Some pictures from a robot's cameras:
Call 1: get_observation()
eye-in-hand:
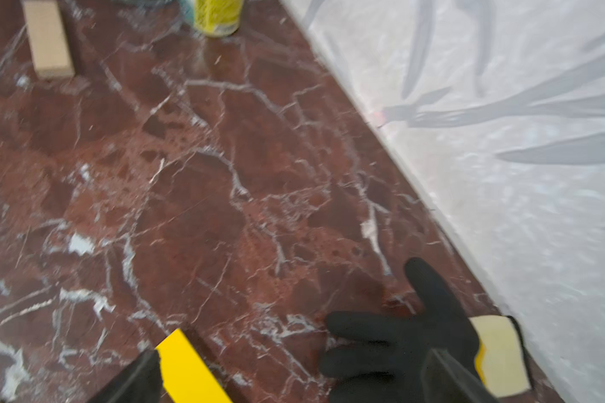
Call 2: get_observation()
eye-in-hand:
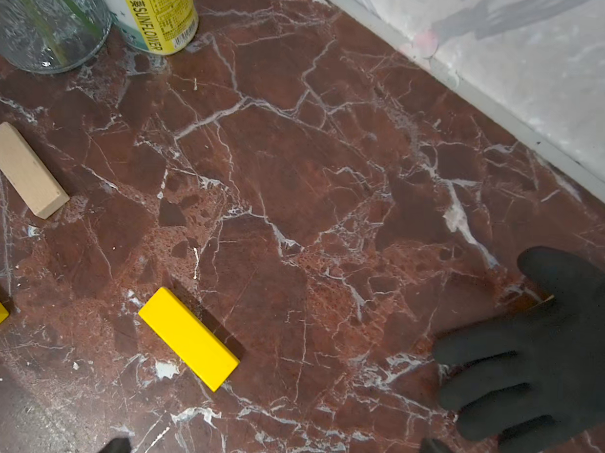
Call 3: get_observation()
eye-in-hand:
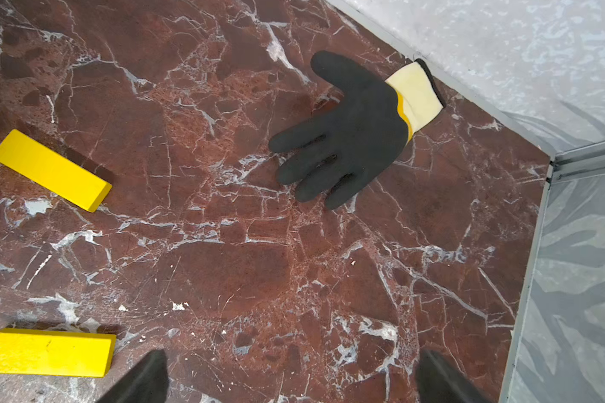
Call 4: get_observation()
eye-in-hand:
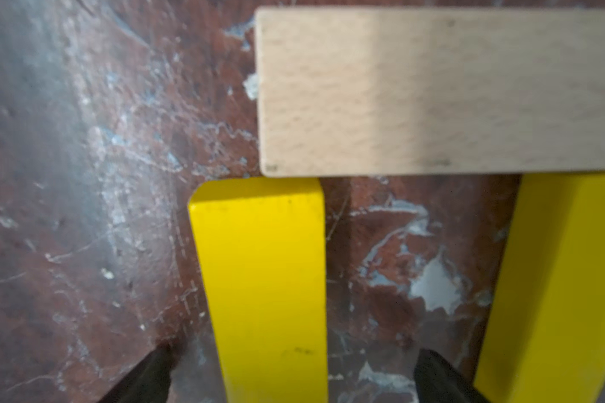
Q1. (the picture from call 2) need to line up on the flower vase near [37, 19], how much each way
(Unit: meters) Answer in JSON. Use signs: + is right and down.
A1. {"right_m": -0.202, "down_m": -0.136}

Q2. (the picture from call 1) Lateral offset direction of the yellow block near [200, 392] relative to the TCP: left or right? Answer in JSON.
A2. {"estimate": "left"}

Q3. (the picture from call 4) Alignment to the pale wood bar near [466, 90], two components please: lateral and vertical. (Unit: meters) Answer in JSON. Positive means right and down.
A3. {"right_m": 0.033, "down_m": -0.080}

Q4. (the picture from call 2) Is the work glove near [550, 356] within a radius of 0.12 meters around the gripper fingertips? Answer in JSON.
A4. {"estimate": false}

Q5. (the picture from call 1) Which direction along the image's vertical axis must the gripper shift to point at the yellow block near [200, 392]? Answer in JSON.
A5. {"estimate": "down"}

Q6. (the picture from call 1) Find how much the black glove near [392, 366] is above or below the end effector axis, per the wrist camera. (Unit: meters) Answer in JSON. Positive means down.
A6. {"down_m": 0.167}

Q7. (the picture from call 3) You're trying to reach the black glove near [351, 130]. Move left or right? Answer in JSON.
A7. {"estimate": "right"}

